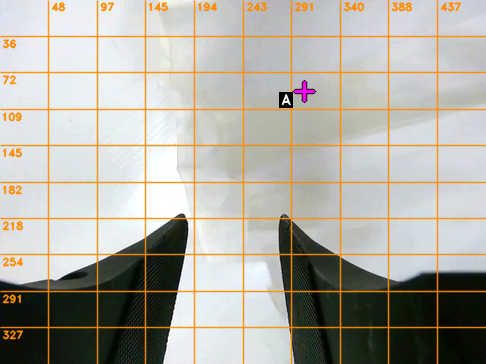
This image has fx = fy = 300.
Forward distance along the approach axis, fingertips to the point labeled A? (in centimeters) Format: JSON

{"estimate_cm": 11.1}

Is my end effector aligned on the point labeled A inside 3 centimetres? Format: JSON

{"estimate": false}

